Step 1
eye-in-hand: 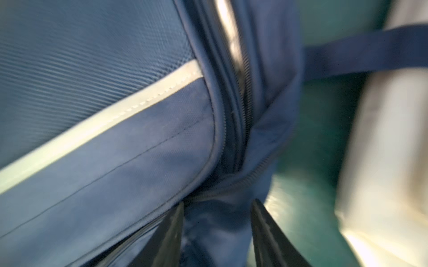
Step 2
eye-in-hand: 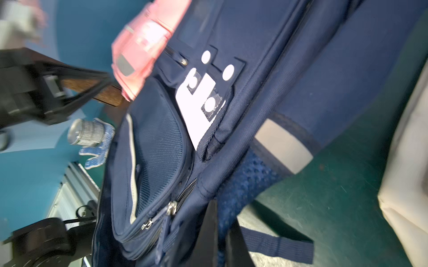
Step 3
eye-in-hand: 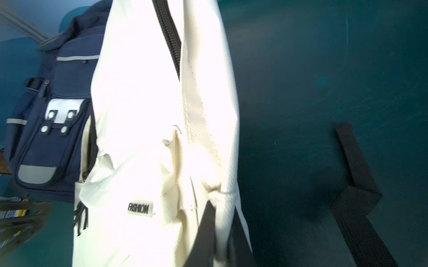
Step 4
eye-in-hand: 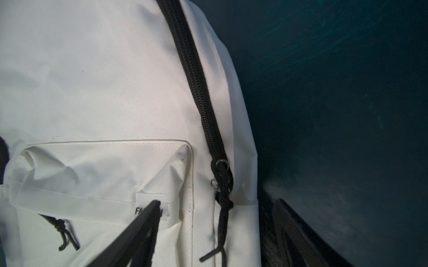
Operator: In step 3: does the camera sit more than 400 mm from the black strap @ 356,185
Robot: no
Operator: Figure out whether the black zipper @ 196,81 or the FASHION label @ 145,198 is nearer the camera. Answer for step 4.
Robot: the black zipper
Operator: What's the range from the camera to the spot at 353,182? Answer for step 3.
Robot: 189 mm
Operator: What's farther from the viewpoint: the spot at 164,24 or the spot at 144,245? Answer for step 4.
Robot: the spot at 164,24
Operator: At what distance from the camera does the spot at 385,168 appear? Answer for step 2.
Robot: 195 mm
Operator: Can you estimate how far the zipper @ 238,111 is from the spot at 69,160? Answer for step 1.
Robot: 99 mm
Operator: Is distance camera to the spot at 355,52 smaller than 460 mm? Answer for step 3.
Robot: yes
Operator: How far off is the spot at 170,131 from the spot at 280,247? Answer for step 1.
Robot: 76 mm
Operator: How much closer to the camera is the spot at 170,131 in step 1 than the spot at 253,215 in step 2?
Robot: 155 mm
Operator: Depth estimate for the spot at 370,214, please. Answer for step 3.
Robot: 173 mm
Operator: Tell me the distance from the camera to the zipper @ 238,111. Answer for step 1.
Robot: 104 mm
